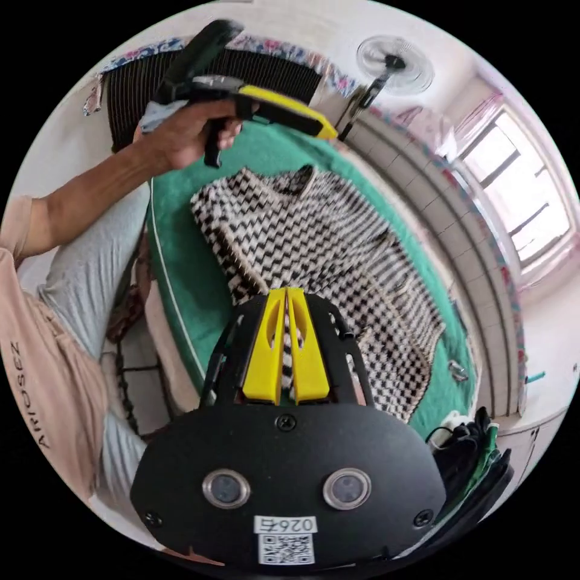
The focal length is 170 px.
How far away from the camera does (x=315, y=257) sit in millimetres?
300

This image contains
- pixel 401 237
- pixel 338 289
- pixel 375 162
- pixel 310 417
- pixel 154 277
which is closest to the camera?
pixel 310 417

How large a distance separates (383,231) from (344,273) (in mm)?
212

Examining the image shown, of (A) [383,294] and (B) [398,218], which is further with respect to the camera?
(B) [398,218]

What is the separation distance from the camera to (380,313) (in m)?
0.310

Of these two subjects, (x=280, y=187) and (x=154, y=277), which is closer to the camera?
(x=154, y=277)

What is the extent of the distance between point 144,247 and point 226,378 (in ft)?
0.993

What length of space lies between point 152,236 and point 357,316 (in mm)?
395

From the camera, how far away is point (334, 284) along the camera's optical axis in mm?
307

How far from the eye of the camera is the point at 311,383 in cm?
6.3

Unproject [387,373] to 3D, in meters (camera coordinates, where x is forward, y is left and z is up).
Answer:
(0.273, -0.183, -0.151)

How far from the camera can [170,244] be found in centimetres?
22.9

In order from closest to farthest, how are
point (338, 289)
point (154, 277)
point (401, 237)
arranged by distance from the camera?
1. point (154, 277)
2. point (338, 289)
3. point (401, 237)

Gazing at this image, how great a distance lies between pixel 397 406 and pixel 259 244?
392 mm

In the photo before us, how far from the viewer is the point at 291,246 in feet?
0.945

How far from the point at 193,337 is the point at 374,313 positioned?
1.028 ft

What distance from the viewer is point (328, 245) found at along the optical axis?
32.4 cm

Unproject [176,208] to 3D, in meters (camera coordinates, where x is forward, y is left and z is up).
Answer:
(0.254, 0.217, 0.161)

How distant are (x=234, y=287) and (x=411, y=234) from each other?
2.107 ft

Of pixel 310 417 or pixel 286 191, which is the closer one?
pixel 310 417

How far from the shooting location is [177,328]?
0.664ft

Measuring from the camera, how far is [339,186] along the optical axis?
427mm

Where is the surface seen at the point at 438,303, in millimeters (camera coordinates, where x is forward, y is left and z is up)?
(441, -494, -33)
